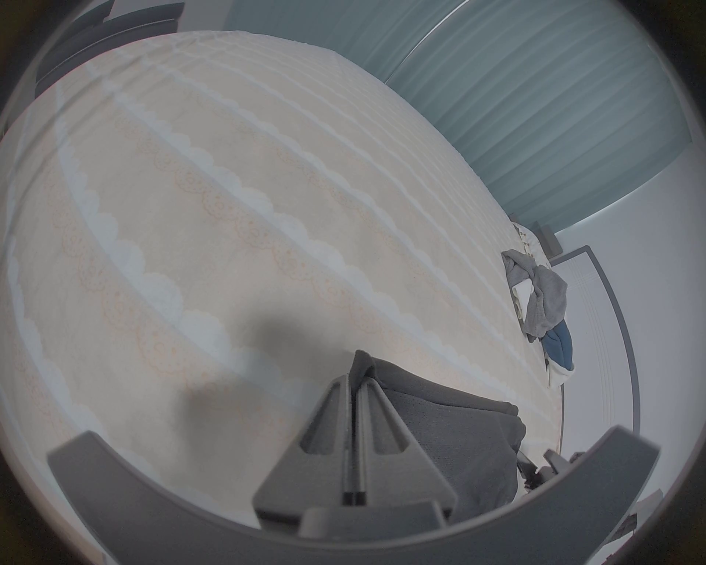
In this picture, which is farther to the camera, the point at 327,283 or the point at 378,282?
the point at 378,282

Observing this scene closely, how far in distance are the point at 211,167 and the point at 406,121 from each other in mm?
582

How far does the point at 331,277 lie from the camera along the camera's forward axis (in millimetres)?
119

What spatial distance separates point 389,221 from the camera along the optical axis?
0.176 meters

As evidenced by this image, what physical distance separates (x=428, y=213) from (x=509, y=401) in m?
0.308

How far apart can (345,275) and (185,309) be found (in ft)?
0.304

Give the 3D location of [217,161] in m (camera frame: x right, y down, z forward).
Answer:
(-0.094, -0.085, 0.101)

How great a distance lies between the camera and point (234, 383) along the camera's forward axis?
0.236 ft

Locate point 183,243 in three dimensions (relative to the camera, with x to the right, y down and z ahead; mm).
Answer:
(-87, -20, 78)

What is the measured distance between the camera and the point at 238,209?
10.1 centimetres

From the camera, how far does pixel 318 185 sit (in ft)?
0.469

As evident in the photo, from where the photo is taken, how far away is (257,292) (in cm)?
9.2

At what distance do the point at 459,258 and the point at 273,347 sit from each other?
0.247m

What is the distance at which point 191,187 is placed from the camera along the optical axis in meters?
0.087

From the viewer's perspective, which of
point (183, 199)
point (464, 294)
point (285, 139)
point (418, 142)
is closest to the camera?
point (183, 199)

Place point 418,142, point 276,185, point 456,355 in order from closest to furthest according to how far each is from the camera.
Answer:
point 276,185 < point 456,355 < point 418,142

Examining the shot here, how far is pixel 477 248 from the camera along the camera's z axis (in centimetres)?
30.3

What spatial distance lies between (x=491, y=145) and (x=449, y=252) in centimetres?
132.7

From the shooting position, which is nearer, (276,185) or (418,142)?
(276,185)

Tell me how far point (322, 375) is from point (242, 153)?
0.532 ft

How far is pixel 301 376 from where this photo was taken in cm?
8.9

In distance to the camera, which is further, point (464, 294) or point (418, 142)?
point (418, 142)

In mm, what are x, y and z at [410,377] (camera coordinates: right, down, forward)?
(42, 67, 124)
